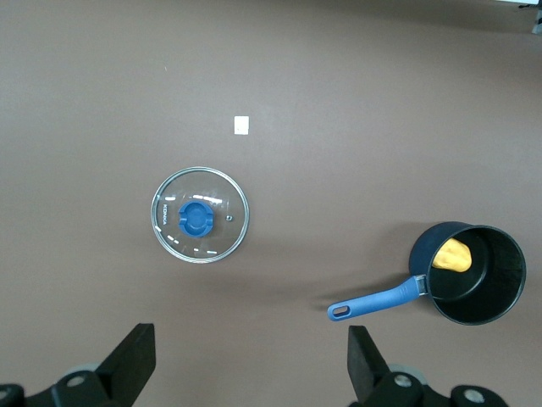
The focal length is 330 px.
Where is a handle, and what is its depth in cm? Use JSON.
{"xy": [405, 292], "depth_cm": 53.2}
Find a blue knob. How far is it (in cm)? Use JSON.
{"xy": [196, 214], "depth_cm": 54.5}
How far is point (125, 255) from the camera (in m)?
0.591
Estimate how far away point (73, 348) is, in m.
0.606
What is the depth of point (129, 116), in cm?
56.3
